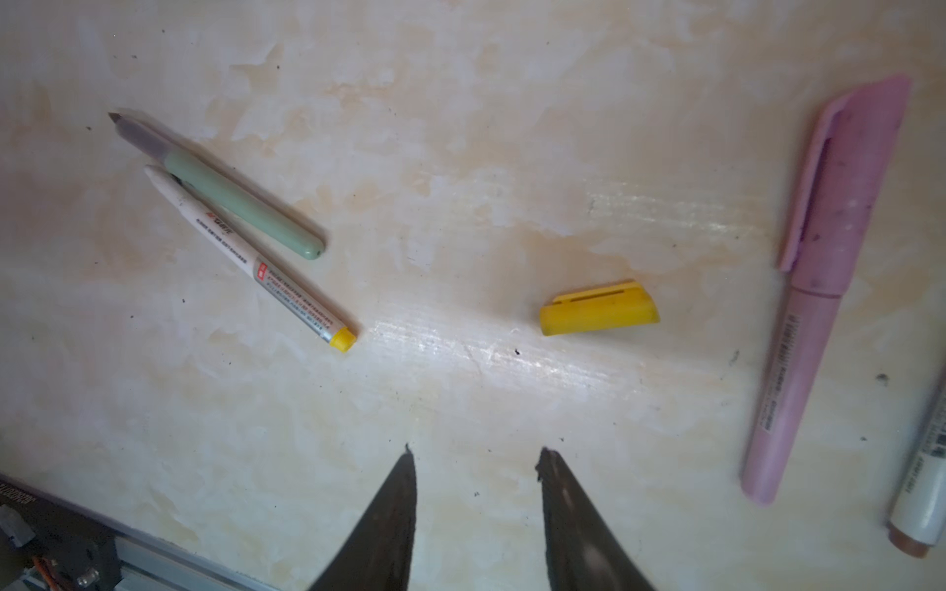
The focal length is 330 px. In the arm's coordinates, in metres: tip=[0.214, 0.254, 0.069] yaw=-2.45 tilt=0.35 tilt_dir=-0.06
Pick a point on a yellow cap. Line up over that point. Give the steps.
Yellow cap: pixel (599, 307)
Going straight down, the gripper lands at: (506, 371)
Error right in the image ≈ 0.036 m
Error up in the image ≈ 0.034 m
Image right, in the arm's axes = (cos(yaw), sin(yaw)) = (cos(-2.45), sin(-2.45)) = (-0.770, -0.638)
Image up, in the arm's axes = (-sin(yaw), cos(yaw)) = (0.638, -0.770)
Move = error right × image right + error up × image up = 0.036 × (-0.770, -0.638) + 0.034 × (0.638, -0.770) = (-0.006, -0.049) m
Target = tip + move = (0.214, 0.254) + (-0.006, -0.049) = (0.208, 0.205) m
Length of the move = √((-0.006)² + (-0.049)²) = 0.049 m
Lined up to begin with (within 0.02 m)? 0.049 ≥ 0.02, so no
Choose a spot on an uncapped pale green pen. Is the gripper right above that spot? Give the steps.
Uncapped pale green pen: pixel (240, 205)
Going straight down, the gripper lands at: (506, 371)
Error right in the image ≈ -0.120 m
Error up in the image ≈ 0.067 m
Image right, in the arm's axes = (cos(yaw), sin(yaw)) = (cos(-2.45), sin(-2.45)) = (-0.770, -0.638)
Image up, in the arm's axes = (-sin(yaw), cos(yaw)) = (0.638, -0.770)
Move = error right × image right + error up × image up = -0.120 × (-0.770, -0.638) + 0.067 × (0.638, -0.770) = (0.135, 0.025) m
Target = tip + move = (0.214, 0.254) + (0.135, 0.025) = (0.349, 0.279) m
Length of the move = √(0.135² + 0.025²) = 0.137 m
Lined up (within 0.02 m)? 0.137 ≥ 0.02, so no
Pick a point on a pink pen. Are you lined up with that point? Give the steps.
Pink pen: pixel (819, 286)
Going straight down, the gripper lands at: (506, 371)
Error right in the image ≈ 0.100 m
Error up in the image ≈ 0.046 m
Image right, in the arm's axes = (cos(yaw), sin(yaw)) = (cos(-2.45), sin(-2.45)) = (-0.770, -0.638)
Image up, in the arm's axes = (-sin(yaw), cos(yaw)) = (0.638, -0.770)
Move = error right × image right + error up × image up = 0.100 × (-0.770, -0.638) + 0.046 × (0.638, -0.770) = (-0.048, -0.099) m
Target = tip + move = (0.214, 0.254) + (-0.048, -0.099) = (0.166, 0.155) m
Length of the move = √((-0.048)² + (-0.099)²) = 0.110 m
Lined up (within 0.02 m)? 0.110 ≥ 0.02, so no
